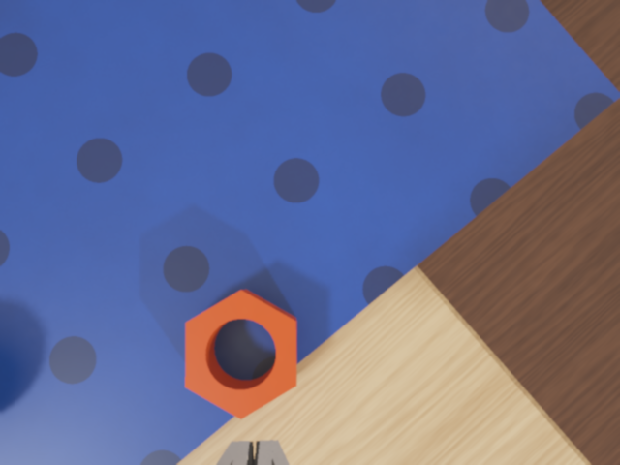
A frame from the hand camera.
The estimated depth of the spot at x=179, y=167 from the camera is 0.234 meters.
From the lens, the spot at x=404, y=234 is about 0.232 meters away.
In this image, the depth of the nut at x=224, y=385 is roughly 0.208 meters.
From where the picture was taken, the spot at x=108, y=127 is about 0.234 meters away.
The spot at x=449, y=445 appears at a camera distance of 0.228 meters.
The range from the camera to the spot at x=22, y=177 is 0.232 meters.
